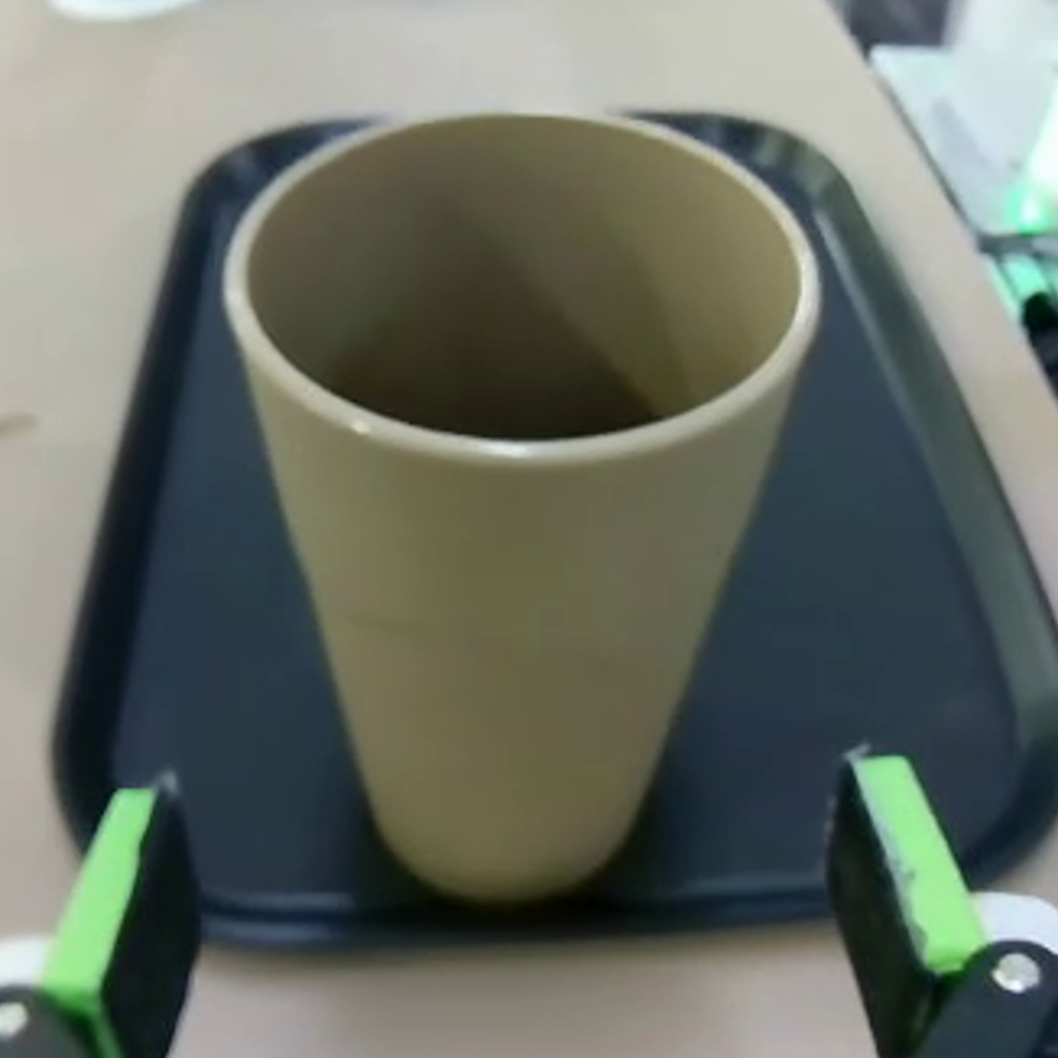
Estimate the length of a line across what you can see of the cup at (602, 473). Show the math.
True size ≈ 7.4 cm
Edges: (300, 557), (782, 424)
Size in the image = √((782 - 300)² + (557 - 424)²) = 500 px
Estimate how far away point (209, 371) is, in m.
0.39
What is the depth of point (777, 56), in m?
0.54
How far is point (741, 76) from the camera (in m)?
0.53
